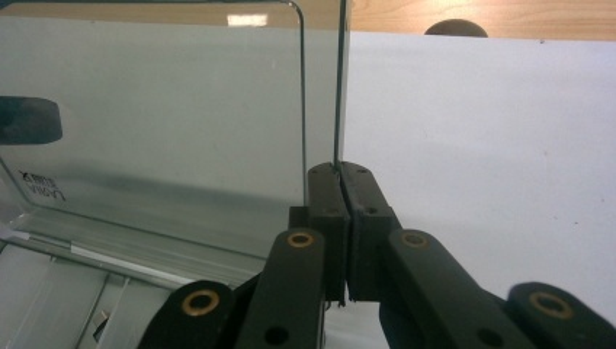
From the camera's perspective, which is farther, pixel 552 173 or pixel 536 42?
pixel 536 42

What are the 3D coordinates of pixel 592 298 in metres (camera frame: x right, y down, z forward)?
(0.138, 0.061, 0.153)

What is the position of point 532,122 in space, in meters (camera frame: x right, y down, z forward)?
(0.138, -0.031, 0.192)

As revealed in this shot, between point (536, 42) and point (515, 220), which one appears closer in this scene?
point (515, 220)

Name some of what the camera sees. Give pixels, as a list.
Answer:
- lid (337,87)
- label (42,186)

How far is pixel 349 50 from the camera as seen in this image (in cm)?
24.0

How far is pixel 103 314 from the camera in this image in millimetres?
191

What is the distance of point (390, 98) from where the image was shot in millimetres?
218

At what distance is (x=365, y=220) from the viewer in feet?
0.25

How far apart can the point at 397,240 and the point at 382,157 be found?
135mm

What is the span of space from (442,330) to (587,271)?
164 millimetres

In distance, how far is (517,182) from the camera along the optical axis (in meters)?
0.18

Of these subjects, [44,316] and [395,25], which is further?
[395,25]

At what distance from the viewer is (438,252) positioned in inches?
2.64

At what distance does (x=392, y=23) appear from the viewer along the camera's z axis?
267mm

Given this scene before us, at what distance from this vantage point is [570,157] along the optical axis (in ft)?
0.59

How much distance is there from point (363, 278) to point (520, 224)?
5.50 inches

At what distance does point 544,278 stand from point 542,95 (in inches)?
4.48
